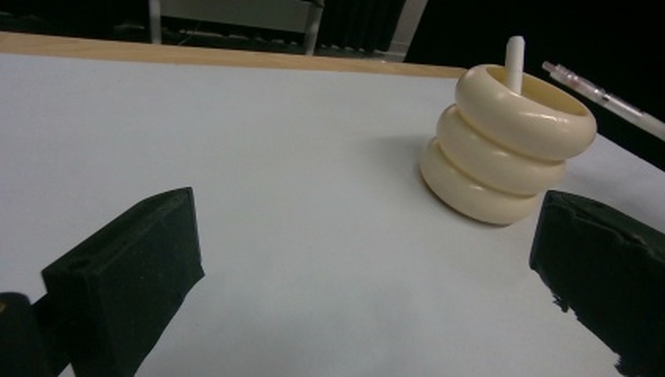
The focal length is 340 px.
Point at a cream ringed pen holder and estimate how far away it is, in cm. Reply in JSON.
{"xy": [504, 143], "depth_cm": 23.4}
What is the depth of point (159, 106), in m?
0.279
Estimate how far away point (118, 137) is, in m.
0.238
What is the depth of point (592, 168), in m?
0.432
